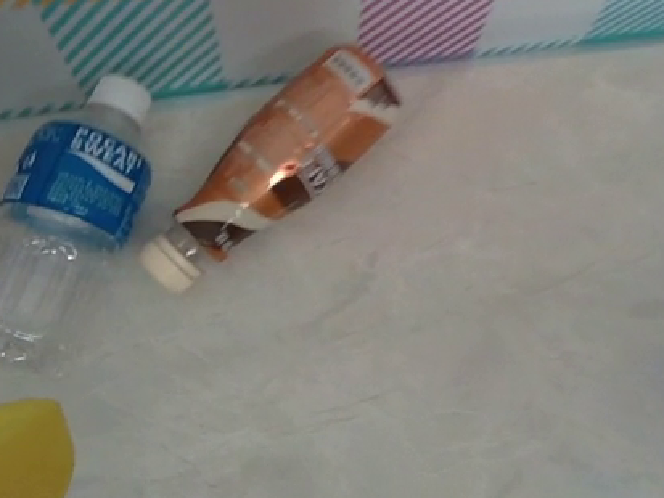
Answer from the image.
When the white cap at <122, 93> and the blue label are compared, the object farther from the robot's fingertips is the white cap.
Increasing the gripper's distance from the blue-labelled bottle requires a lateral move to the right.
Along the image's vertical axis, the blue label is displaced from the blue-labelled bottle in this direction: up.
